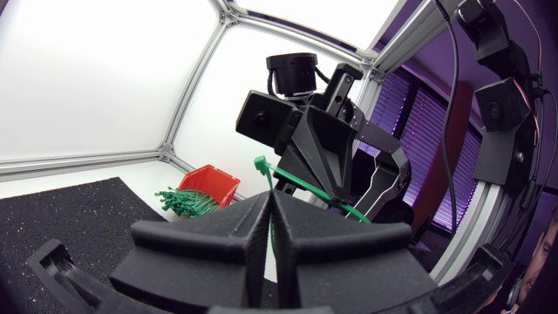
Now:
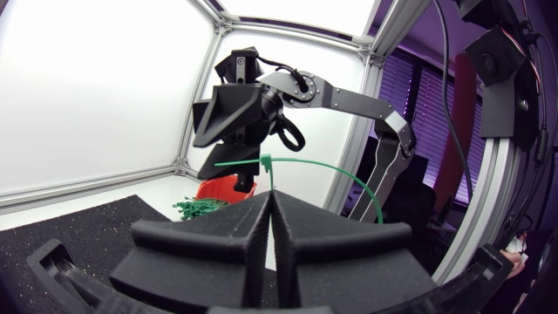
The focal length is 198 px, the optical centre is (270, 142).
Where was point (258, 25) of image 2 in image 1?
[264, 22]
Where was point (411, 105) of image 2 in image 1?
[402, 123]
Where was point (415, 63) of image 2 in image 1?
[412, 82]
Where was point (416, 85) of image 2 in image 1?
[410, 103]
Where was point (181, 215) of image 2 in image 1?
[163, 204]
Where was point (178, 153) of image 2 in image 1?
[165, 139]
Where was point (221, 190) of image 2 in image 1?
[204, 183]
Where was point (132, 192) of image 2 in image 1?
[115, 174]
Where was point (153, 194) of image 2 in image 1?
[135, 178]
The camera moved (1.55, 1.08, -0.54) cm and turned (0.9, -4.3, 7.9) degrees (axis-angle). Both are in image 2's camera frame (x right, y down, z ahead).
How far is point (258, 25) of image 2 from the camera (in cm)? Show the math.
In image 1: (264, 22)
Lens distortion: too large to triangulate
Depth by eye ≈ 79.7 cm
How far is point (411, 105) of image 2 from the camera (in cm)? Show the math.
In image 1: (402, 123)
Lens distortion: too large to triangulate
Depth by eye ≈ 206.9 cm
